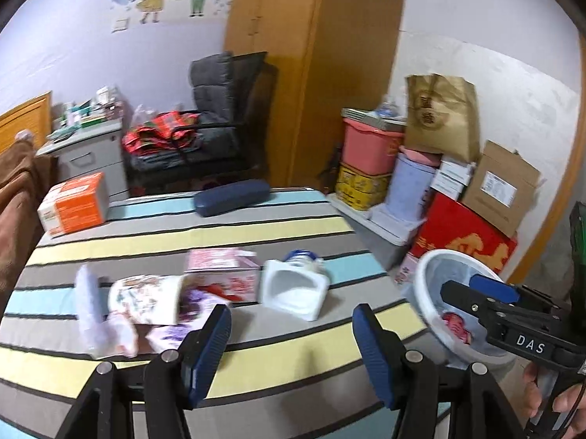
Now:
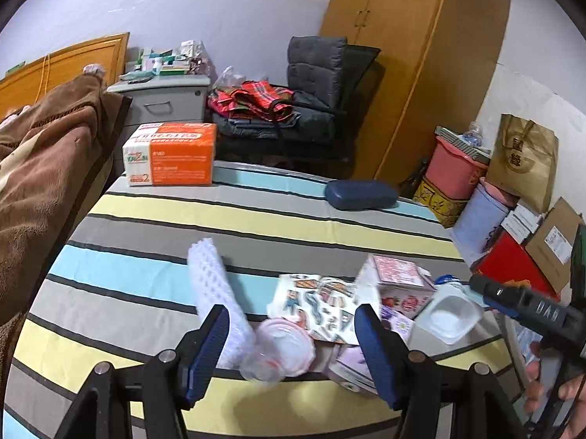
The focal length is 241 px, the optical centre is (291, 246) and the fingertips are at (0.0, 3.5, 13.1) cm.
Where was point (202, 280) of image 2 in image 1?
[80, 296]
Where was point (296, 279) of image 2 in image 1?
[125, 280]
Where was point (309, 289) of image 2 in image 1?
[131, 286]
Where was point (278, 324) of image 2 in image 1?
[113, 316]
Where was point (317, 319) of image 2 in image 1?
[135, 307]
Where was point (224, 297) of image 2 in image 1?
[88, 305]
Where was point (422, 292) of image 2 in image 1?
[242, 273]
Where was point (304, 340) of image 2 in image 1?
[129, 324]
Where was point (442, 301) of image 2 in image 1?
[274, 277]
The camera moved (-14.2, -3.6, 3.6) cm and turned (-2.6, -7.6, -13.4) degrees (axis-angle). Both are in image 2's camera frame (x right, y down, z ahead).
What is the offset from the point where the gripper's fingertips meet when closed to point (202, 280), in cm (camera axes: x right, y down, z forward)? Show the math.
Match in image 1: (80, 296)
Lens distortion: too large to triangulate
Depth ≈ 17.8 cm
Right of the camera ≈ -6.9 cm
Down from the camera ≈ 2.6 cm
Offset = (right, down, depth) - fingertips = (-6.9, 2.6, 17.8) - (0.0, 3.5, 13.1) = (-6.9, -0.9, 4.7) cm
Between the fingers? no
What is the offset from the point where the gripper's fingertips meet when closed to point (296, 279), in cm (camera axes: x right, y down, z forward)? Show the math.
Match in image 1: (125, 280)
Lens distortion: too large to triangulate
Depth ≈ 18.1 cm
Right of the camera = (x - centre x) * depth / focal length = (296 - 291) * 18.1 / 241 = 0.4 cm
Down from the camera = (y - centre y) * depth / focal length = (279 - 246) * 18.1 / 241 = 2.5 cm
Offset = (right, down, depth) - fingertips = (0.4, 2.5, 18.1) - (0.0, 3.5, 13.1) = (0.4, -1.0, 5.0) cm
Between the fingers? no
